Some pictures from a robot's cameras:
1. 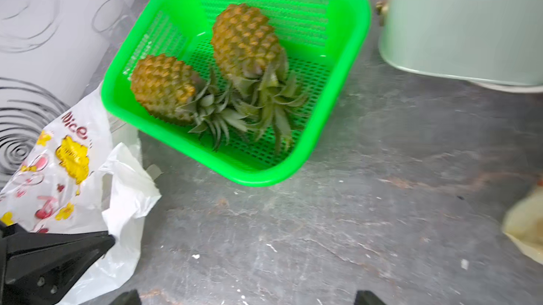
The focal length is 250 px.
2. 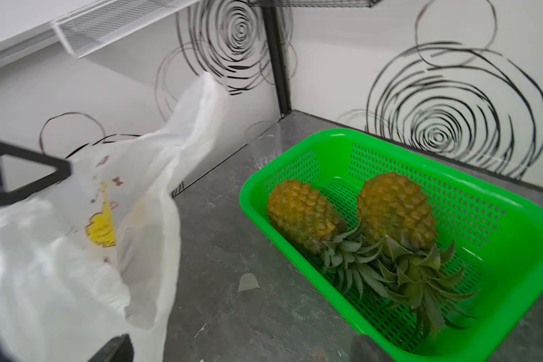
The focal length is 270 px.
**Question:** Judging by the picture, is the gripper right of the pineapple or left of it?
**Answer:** left

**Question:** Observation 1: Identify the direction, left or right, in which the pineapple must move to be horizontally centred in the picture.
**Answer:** right

